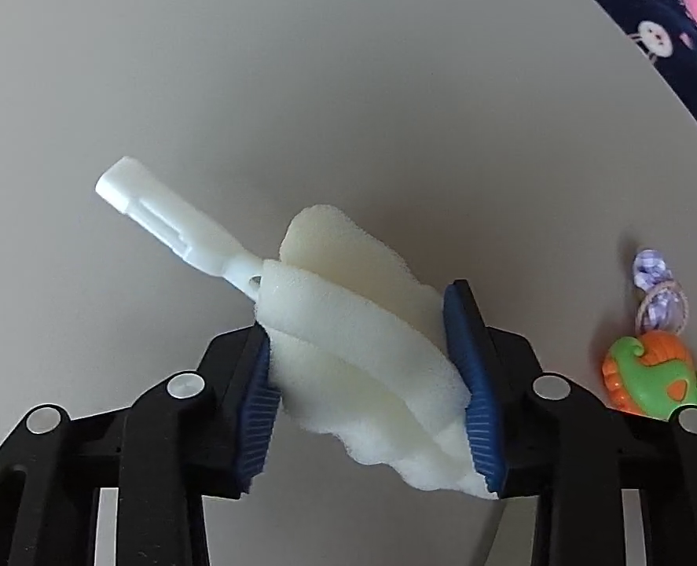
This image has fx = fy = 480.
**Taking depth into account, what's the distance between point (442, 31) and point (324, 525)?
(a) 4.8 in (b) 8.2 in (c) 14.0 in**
b

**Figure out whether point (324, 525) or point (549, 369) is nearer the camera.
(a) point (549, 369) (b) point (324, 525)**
b

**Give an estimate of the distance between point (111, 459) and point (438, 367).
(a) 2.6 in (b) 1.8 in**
a

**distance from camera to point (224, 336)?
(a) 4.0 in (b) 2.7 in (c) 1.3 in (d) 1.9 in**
a

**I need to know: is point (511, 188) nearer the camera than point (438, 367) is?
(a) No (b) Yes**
a

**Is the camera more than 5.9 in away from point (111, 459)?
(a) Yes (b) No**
b

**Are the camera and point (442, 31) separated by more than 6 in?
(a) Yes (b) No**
a

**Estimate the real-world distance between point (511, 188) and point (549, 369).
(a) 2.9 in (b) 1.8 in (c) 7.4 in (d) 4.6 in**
a

